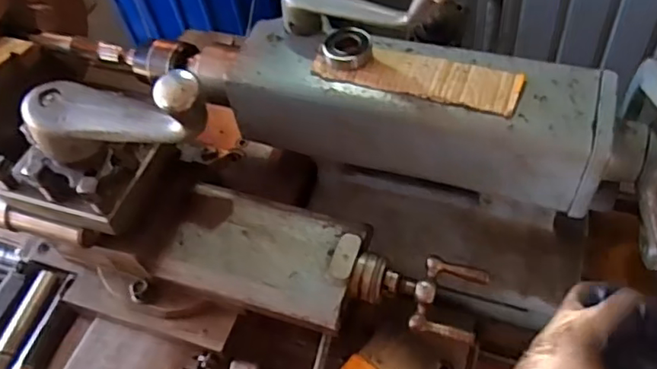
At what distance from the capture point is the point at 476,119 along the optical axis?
0.551 metres

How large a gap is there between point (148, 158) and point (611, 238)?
614 millimetres

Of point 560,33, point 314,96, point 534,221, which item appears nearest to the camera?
point 314,96

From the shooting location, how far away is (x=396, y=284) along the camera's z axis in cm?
58.4

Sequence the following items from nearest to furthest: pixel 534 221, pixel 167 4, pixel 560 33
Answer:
1. pixel 534 221
2. pixel 560 33
3. pixel 167 4

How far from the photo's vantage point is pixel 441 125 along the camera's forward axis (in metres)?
0.565

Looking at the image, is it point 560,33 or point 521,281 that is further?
point 560,33

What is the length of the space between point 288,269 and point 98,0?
0.804 m

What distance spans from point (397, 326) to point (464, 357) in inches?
3.10

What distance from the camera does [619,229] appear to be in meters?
0.789

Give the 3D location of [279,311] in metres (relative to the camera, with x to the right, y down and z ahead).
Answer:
(-0.048, 0.124, 0.579)

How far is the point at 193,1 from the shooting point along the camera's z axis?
1.690 metres

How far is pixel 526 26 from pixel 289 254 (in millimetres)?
1192

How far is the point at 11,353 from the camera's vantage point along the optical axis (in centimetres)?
66.6

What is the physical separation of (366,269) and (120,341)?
11.31 inches

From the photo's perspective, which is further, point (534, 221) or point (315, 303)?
point (534, 221)

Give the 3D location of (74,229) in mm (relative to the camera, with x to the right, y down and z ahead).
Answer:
(-248, 44, 581)

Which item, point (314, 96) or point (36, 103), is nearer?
point (36, 103)

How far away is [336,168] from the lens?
2.341 ft

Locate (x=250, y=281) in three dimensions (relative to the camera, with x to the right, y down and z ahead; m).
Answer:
(-0.078, 0.098, 0.596)

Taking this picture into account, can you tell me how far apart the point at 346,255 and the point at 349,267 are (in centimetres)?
1.3

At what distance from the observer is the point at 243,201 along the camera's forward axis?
25.57 inches

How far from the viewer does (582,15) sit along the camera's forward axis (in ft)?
4.753
